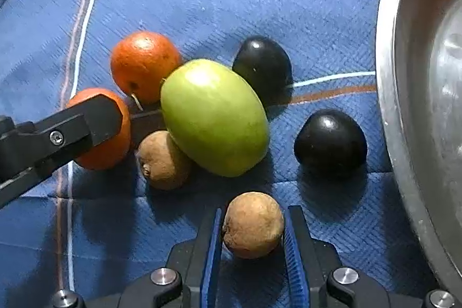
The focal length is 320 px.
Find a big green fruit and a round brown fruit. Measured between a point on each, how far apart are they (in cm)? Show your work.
Big green fruit: at (213, 114), depth: about 12.1 cm
Round brown fruit: at (164, 164), depth: about 13.7 cm
Difference in the image plane: about 3.2 cm
Depth difference = 13.7 - 12.1 = 1.6 cm
Distance = sqrt(difference in the image plane^2 + depth difference^2) = sqrt(3.2^2 + 1.6^2) = 3.6 cm
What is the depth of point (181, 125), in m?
0.125
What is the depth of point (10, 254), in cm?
17.3
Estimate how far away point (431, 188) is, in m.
0.110
